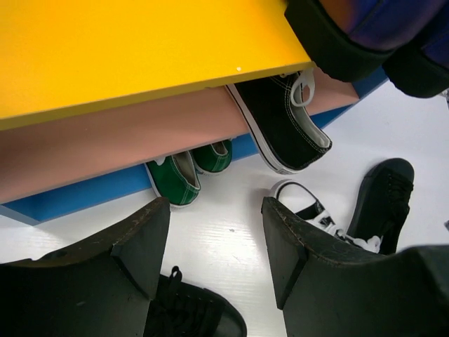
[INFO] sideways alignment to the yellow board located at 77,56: left 9cm
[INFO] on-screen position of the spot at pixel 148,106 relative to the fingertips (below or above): above
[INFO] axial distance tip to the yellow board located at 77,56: 9cm
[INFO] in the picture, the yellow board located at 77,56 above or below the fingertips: above
